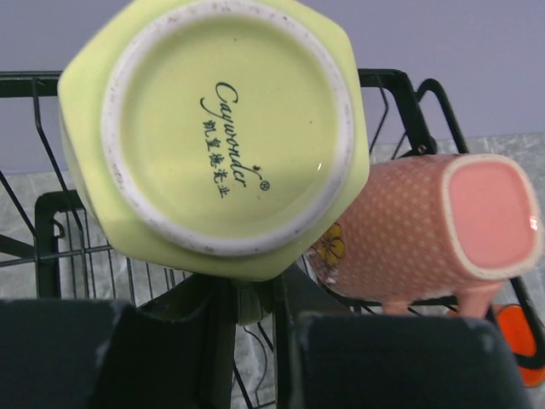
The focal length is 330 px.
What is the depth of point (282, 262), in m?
0.09
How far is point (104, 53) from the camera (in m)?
0.07
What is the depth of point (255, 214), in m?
0.08
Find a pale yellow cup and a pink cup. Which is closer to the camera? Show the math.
Pale yellow cup: at (215, 138), depth ≈ 8.1 cm
Pink cup: at (438, 225), depth ≈ 12.5 cm
Depths: 8.1 < 12.5
Closer: pale yellow cup
